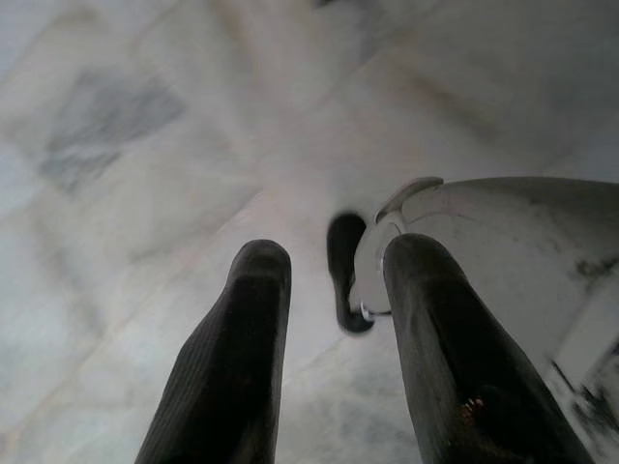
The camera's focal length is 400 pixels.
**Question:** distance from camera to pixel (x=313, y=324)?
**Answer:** Close to 63.9 cm.

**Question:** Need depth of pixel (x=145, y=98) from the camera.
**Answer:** Approximately 62.3 cm.

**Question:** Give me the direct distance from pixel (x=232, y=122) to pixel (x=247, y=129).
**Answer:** About 2.6 cm apart.

